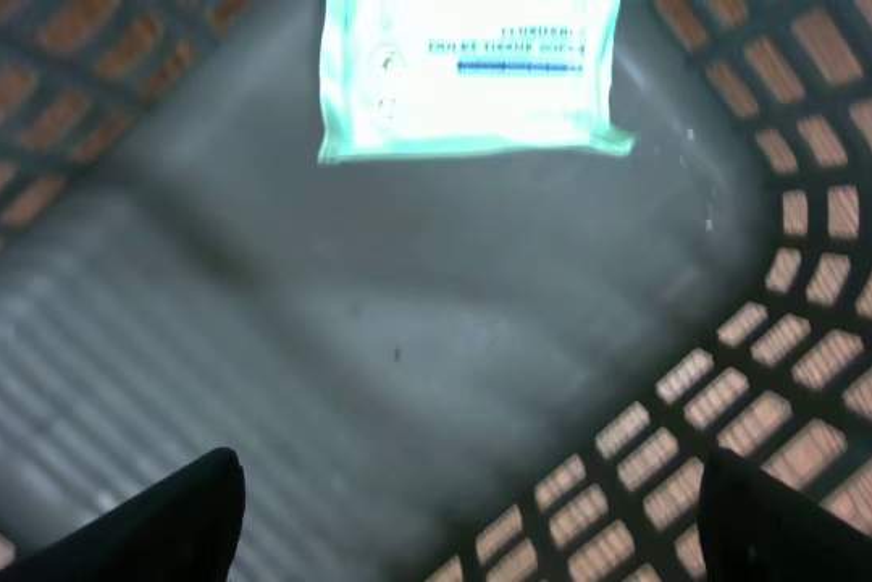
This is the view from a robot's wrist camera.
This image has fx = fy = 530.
### how far is the teal packet @ x=462, y=78 away from the gripper tips
Answer in cm. Return JSON.
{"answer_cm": 16.5}

